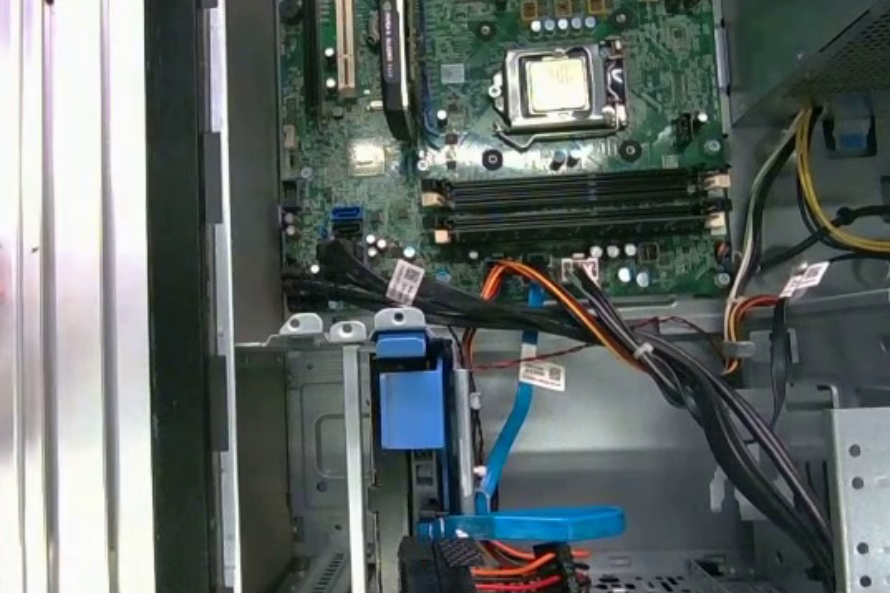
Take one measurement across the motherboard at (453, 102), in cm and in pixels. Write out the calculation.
Actual size ≈ 24.6 cm
Endpoints: (280, 102), (718, 102)
Size in pixels = 718 - 280 = 438 px
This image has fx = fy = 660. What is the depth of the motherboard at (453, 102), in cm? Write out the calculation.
Distance = focal length × actual size / size in pixels = 660 × 24.6 / 438 = 37.1 cm
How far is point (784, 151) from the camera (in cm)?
34.2
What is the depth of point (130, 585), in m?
0.396
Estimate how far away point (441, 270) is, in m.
0.365
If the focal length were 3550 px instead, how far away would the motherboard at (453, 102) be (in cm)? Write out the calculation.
Distance = focal length × actual size / size in pixels = 3550 × 24.6 / 438 = 199.4 cm
